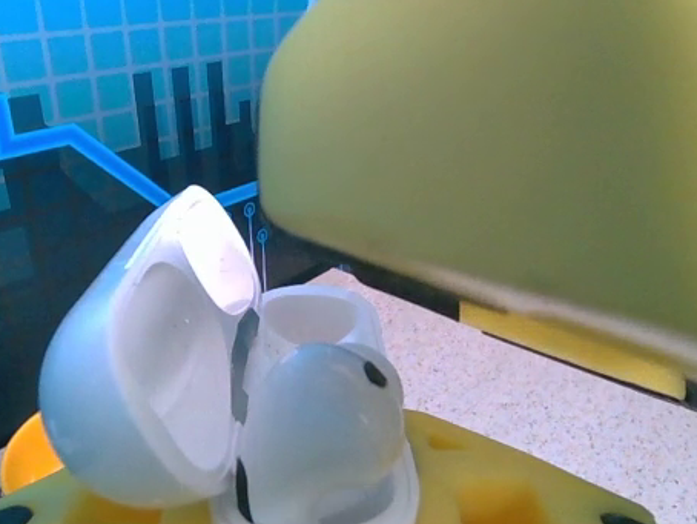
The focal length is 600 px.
- Distance from camera: which is greater, point column 622, row 409 or point column 430, row 517?
1) point column 622, row 409 2) point column 430, row 517
- 1
- Say whether point column 135, row 46 sits closer to the lens than point column 278, row 22 does.
1) No 2) Yes
- 2
- Is point column 204, row 19 nearer than 0.2 m to the camera or not?
1) Yes 2) No
- 2
- In this picture, how far from the camera is point column 441, row 466?
1) 0.072 m 2) 0.023 m 3) 0.127 m 4) 0.041 m
- 1
